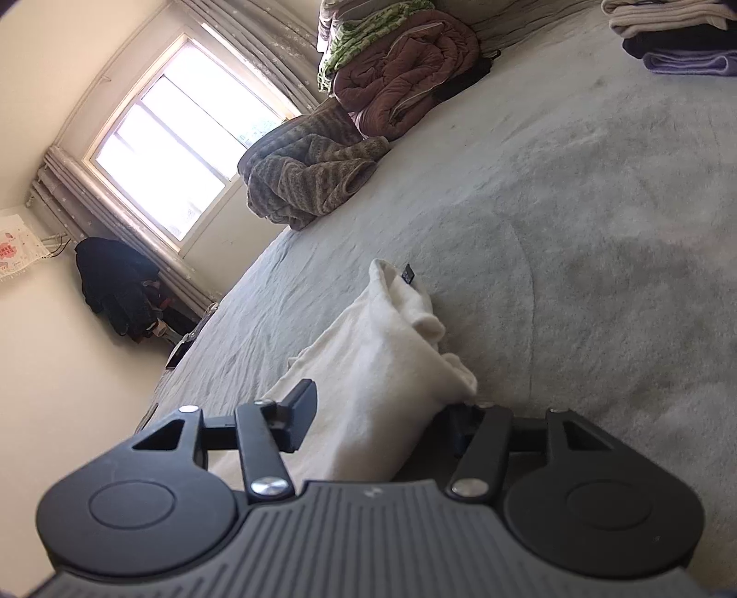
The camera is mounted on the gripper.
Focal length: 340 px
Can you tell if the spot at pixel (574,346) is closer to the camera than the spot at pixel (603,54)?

yes

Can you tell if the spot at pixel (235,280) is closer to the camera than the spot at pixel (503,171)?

no

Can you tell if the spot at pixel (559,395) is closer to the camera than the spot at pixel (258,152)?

yes

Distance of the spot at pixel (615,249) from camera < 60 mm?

no

